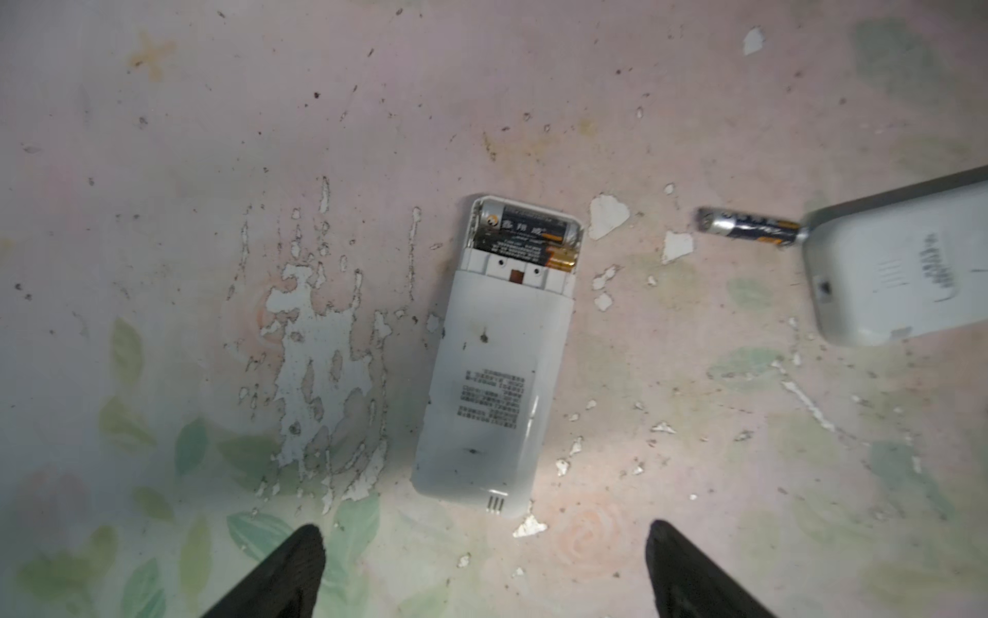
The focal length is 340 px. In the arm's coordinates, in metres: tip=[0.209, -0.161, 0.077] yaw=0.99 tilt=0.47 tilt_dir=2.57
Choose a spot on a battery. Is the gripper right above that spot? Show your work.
Battery: at (732, 224)
Where the gripper would land: (478, 463)
Offset right in the picture ~ 0.113 m
Offset up in the picture ~ 0.098 m
Picture right, in the arm's axes = (cos(yaw), sin(yaw)) = (cos(0.99), sin(0.99)) = (0.549, 0.836)
Picture up, in the arm's axes = (-sin(yaw), cos(yaw)) = (-0.836, 0.549)
Move = offset right * picture right + offset up * picture up = 0.113 * (0.549, 0.836) + 0.098 * (-0.836, 0.549) = (-0.020, 0.148) m
Goal = tip + move = (0.209, -0.161) + (-0.020, 0.148) = (0.189, -0.013) m
Distance to move = sqrt((-0.020)**2 + 0.148**2) = 0.149 m
Lined up (within 0.02 m)? 0.149 >= 0.02, so no
